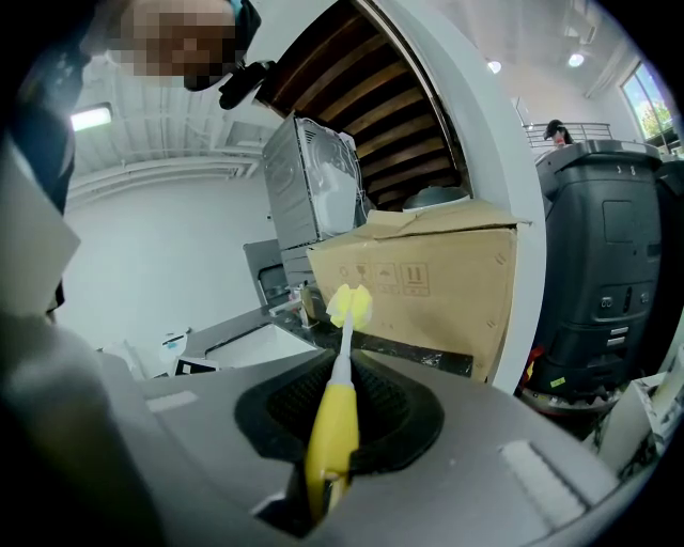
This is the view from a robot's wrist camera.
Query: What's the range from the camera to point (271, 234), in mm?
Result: 2523
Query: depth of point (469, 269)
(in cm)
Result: 21.6
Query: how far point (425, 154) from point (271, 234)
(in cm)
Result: 245.7
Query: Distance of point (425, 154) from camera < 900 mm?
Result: No
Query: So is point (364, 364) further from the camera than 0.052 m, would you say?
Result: Yes
